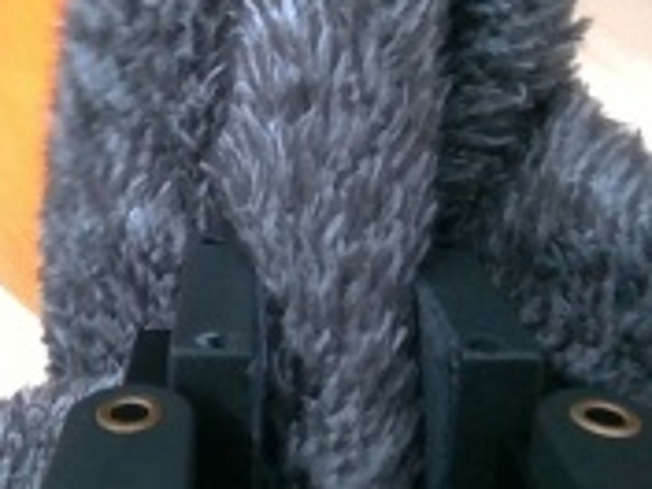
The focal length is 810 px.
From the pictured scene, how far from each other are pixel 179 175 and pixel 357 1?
2.7 centimetres

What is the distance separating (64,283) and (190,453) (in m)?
0.038

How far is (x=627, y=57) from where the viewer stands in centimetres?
21.5

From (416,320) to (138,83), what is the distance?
3.9 centimetres

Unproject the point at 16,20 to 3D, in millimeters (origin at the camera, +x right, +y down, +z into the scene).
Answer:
(-56, -41, 140)

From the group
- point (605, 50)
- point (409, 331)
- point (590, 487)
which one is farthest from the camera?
point (605, 50)

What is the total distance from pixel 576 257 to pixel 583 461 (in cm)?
3.4

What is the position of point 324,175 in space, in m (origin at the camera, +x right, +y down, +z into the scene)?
(0.000, -0.007, 0.081)

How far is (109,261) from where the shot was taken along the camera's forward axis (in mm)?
92

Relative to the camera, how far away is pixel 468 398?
74 millimetres

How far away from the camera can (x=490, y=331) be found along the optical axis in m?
0.076

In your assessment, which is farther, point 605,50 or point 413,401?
point 605,50

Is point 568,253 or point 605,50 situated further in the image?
point 605,50

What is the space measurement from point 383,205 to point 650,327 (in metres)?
0.035

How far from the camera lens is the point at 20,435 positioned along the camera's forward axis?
91 millimetres

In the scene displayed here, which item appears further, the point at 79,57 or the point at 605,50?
the point at 605,50

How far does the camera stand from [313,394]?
0.267ft

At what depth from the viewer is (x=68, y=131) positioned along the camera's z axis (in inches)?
3.50

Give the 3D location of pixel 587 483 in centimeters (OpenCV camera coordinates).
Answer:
(2.0, 1.8, 6.4)

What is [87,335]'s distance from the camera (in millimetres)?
96

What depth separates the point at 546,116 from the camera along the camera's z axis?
0.324 ft

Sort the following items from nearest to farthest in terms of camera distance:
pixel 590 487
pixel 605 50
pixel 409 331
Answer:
1. pixel 590 487
2. pixel 409 331
3. pixel 605 50
